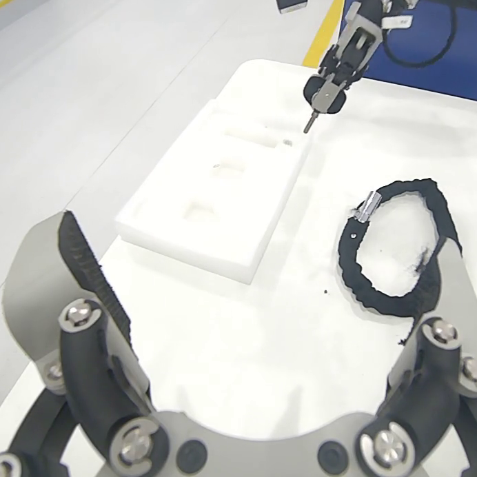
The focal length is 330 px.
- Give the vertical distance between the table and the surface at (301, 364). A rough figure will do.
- Relative to the table, the height of the surface at (301, 364) is 0 centimetres.
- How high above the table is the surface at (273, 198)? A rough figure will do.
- Measured up from the table, the surface at (273, 198) is at 4 centimetres.
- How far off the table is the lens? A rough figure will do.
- The lens's height over the table is 40 centimetres.
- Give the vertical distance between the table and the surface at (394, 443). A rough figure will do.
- Measured up from the table, the surface at (394, 443) is at 33 centimetres.
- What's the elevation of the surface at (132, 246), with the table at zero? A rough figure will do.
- Measured up from the table, the surface at (132, 246) is at 0 centimetres.
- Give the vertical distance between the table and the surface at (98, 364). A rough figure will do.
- Measured up from the table, the surface at (98, 364) is at 32 centimetres.
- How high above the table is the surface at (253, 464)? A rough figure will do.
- The surface at (253, 464) is 33 centimetres above the table.
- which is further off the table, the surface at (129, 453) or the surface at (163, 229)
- The one that's higher is the surface at (129, 453).
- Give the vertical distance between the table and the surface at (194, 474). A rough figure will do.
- Relative to the table, the height of the surface at (194, 474) is 33 centimetres.
